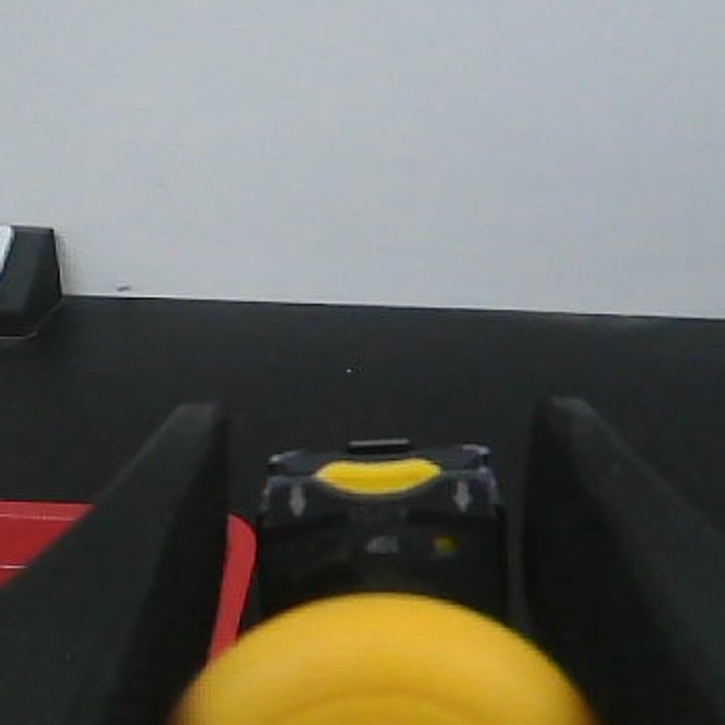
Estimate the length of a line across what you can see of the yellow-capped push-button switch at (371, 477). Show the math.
Physical size ≈ 1.3 cm
Endpoints: (321, 479), (436, 475)
Apparent size = √((436 - 321)² + (479 - 475)²) = 115 px
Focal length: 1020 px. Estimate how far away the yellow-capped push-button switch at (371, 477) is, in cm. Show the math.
Distance = focal length × physical size / apparent size = 1020 × 1.3 / 115 = 11.5 cm
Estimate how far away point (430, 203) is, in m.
0.921
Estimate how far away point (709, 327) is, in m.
0.923
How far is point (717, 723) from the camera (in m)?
0.064
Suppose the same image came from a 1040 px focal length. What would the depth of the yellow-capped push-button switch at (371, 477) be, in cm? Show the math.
Distance = focal length × physical size / apparent size = 1040 × 1.3 / 115 = 11.8 cm
